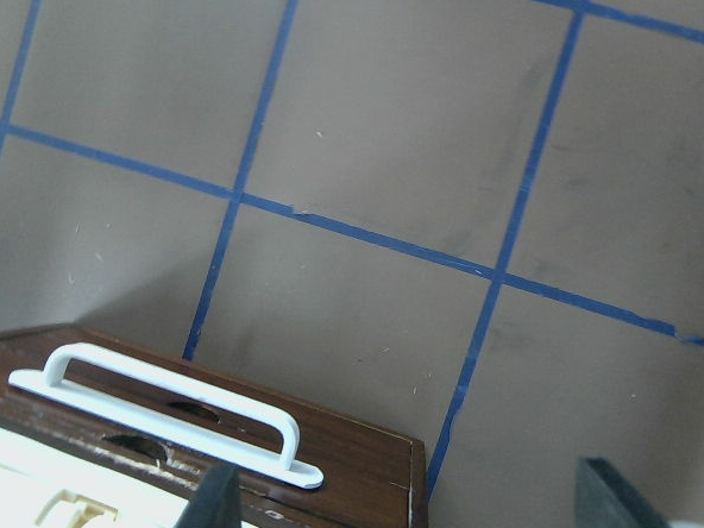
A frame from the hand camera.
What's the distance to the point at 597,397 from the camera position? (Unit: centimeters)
Roughly 46 centimetres

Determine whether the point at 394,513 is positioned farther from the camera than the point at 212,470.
Yes

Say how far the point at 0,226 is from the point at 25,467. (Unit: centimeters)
Roughly 34 centimetres

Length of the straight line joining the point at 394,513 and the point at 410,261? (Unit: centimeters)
Roughly 22 centimetres

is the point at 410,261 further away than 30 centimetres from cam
Yes

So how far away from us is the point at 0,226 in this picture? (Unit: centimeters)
Roughly 53 centimetres

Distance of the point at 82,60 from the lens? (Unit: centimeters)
Roughly 52 centimetres

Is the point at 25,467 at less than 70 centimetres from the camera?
Yes

